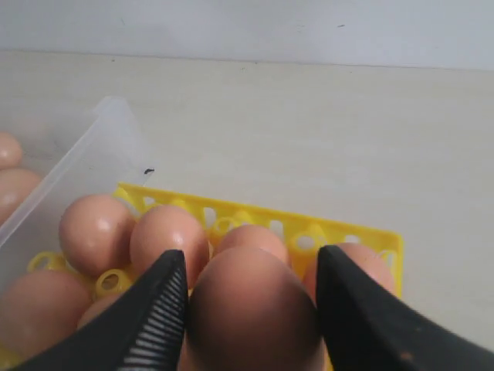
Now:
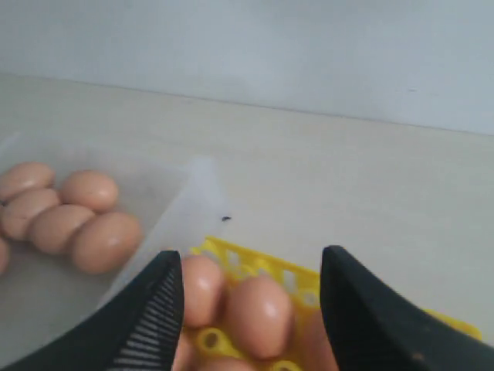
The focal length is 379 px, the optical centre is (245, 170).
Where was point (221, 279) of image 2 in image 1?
[126, 217]
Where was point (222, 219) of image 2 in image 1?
[145, 172]
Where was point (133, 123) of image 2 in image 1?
[46, 87]
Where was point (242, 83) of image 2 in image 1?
[163, 34]
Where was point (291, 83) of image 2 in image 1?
[214, 30]
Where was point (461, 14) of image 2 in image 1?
out of view
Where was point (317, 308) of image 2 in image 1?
[234, 235]
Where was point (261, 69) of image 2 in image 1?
[180, 16]
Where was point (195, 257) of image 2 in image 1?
[94, 196]
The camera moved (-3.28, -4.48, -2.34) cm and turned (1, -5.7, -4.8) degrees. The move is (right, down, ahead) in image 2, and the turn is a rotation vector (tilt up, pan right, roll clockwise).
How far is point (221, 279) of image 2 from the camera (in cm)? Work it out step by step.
Same point in image 1: (126, 217)
Lens distortion: small
With the camera's turn undone = (126, 217) rotated by (-1, 5.7, 4.8) degrees = (162, 214)
Shift in y = 214 - 279 = -65 px
Pixels from centre = 214 - 170 = 44 px
Depth = (focal length * move down - pixels from centre * move ahead) / shift = (379 * (-4.48) - 44 * (-2.34)) / (-65) = (-1697.92 - (-102.96)) / (-65) = -1594.96 / (-65) = 24.5 cm
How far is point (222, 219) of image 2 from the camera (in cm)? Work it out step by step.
Same point in image 1: (145, 172)
Lens distortion: small
With the camera's turn undone = (145, 172) rotated by (-1, 5.7, 4.8) degrees = (184, 172)
Shift in y = 172 - 219 = -47 px
Pixels from centre = 172 - 170 = 2 px
Depth = (focal length * move down - pixels from centre * move ahead) / shift = (379 * (-4.48) - 2 * (-2.34)) / (-47) = (-1697.92 - (-4.68)) / (-47) = -1693.24 / (-47) = 36.0 cm
